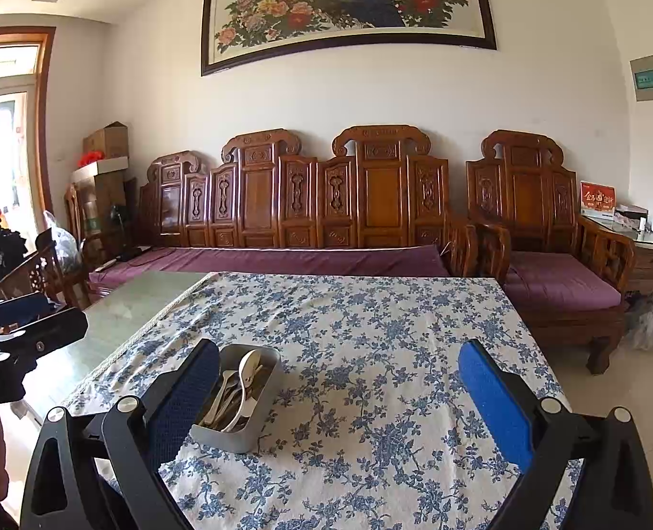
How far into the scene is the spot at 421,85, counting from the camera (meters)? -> ~1.310 m
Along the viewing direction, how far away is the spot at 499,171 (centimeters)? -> ~130.4 cm
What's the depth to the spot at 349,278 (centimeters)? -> ~92.4 cm
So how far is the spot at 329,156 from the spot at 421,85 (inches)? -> ~25.8 in
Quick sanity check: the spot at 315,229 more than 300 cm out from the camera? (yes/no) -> no
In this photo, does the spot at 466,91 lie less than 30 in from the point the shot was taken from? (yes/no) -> no
